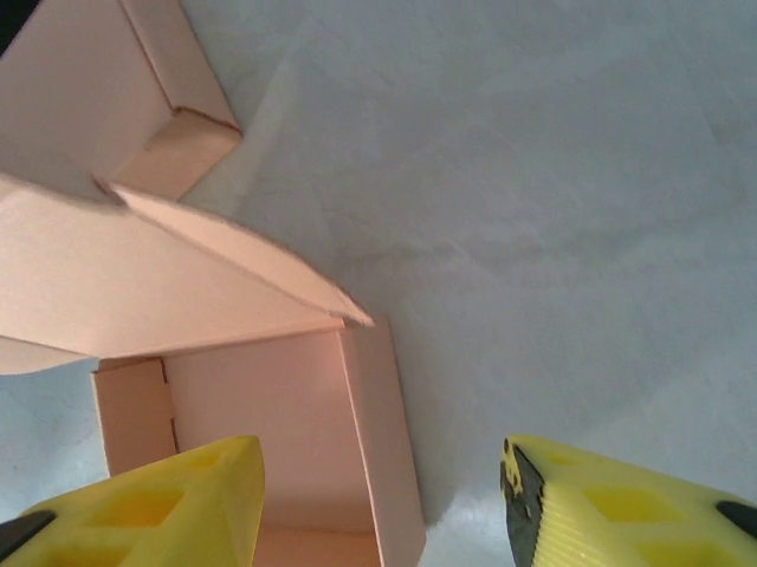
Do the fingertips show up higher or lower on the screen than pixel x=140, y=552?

The fingertips are higher in the picture.

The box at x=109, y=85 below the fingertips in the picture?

No.

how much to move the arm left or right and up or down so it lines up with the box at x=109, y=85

Jog 0.127 meters to the left and 0.061 meters up.

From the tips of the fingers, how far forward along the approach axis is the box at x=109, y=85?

0.168 meters ahead.

